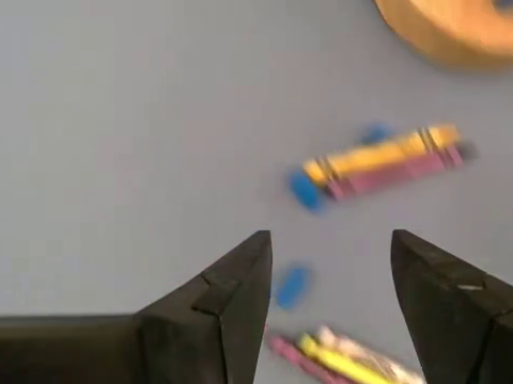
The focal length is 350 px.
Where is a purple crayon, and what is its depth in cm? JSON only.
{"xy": [360, 182], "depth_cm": 19.8}
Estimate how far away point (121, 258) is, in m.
0.195
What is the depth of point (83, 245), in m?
0.194
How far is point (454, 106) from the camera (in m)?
0.207
